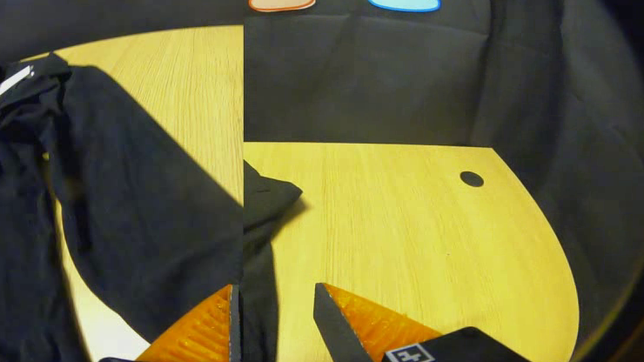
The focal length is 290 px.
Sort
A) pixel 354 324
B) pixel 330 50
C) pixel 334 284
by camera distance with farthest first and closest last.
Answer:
pixel 330 50
pixel 334 284
pixel 354 324

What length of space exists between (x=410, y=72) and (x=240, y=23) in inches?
15.61

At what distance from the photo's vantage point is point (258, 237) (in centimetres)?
37.9

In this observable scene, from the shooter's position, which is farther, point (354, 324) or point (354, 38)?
point (354, 38)

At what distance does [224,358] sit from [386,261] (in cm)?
31.3

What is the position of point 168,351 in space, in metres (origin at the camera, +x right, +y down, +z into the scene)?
(-0.044, 0.063, 0.066)

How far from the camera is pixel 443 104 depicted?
2.021ft

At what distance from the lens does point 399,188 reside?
49.0 cm

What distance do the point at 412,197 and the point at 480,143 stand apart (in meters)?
0.36

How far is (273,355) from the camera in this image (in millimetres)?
237

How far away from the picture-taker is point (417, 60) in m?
0.56

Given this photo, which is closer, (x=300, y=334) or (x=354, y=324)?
(x=354, y=324)

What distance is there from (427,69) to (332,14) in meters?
0.24

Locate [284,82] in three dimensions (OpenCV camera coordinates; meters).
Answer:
(-0.075, -0.258, 0.622)

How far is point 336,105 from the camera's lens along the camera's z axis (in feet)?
2.09

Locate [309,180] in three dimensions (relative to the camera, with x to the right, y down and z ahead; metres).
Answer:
(-0.021, -0.002, 0.506)

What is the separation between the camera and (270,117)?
66.8 centimetres

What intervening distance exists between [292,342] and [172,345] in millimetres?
223

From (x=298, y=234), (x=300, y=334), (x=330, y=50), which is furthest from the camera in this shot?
(x=330, y=50)

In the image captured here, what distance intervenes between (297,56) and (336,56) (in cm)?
8.7

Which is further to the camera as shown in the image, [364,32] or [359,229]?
[364,32]

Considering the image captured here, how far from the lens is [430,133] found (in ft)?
2.14

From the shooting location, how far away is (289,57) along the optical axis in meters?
0.59
